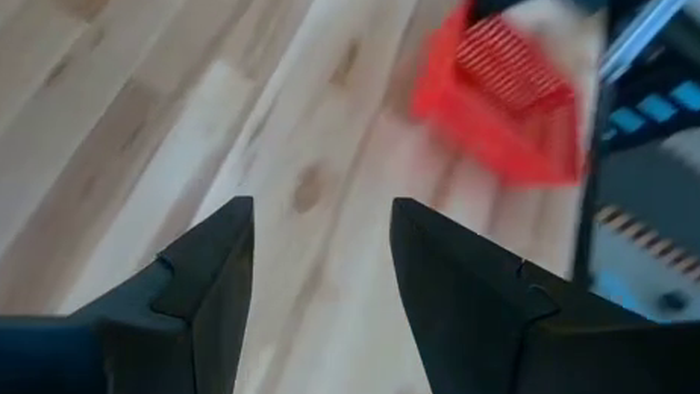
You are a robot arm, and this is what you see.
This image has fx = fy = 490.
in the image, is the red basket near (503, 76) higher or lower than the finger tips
higher
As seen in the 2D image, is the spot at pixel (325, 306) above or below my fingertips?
below
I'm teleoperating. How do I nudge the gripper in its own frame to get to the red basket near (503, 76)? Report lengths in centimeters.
right: 18.9 / down: 4.7 / forward: 34.9
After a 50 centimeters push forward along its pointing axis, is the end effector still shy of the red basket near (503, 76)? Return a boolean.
false
